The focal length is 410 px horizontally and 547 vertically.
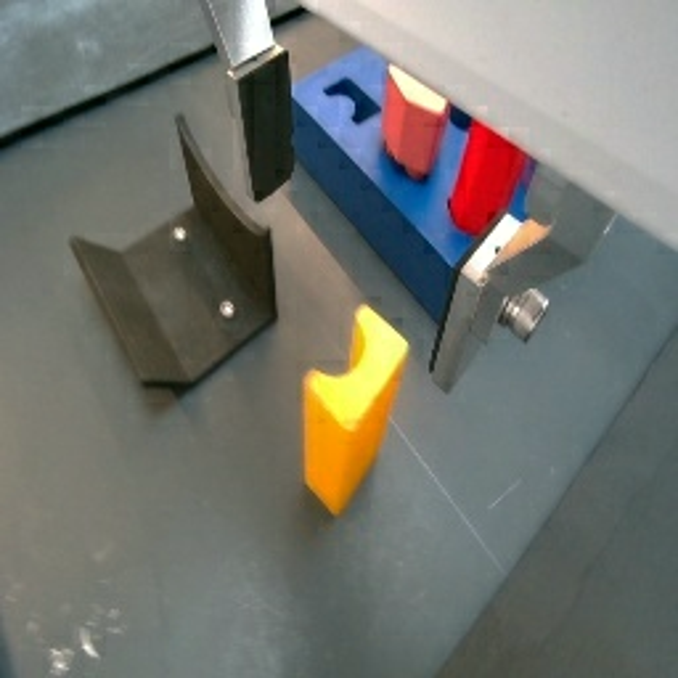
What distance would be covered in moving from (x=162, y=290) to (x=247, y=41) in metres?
0.230

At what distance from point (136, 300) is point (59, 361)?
6.5cm

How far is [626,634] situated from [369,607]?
12.9 centimetres

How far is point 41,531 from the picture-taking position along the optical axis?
255mm

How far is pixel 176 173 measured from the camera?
0.397 meters

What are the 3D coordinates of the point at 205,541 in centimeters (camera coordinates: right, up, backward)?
(-7.9, -9.5, -25.7)

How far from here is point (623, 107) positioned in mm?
58

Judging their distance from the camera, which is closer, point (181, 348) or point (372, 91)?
point (181, 348)

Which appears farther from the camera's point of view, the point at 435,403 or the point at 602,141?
the point at 435,403

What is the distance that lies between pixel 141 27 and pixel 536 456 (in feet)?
1.630

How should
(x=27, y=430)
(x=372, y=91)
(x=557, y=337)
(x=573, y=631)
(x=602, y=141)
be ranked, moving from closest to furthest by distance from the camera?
(x=602, y=141) < (x=573, y=631) < (x=27, y=430) < (x=557, y=337) < (x=372, y=91)

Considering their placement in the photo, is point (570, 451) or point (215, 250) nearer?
point (570, 451)

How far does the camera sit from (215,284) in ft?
1.095

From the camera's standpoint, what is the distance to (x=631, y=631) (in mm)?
194

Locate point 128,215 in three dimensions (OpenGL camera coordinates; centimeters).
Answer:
(-18.3, 8.3, -37.1)

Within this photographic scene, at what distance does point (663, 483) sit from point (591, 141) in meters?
0.253

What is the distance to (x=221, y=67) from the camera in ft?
1.558

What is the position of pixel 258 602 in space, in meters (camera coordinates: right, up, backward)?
(-0.043, -0.118, -0.244)

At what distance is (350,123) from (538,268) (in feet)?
0.968

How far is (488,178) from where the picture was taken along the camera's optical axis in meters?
0.277

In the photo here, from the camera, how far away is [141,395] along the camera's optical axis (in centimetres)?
29.7

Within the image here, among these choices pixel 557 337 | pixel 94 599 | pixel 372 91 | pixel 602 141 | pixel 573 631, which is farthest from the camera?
pixel 372 91

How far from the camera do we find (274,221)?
37.7 centimetres
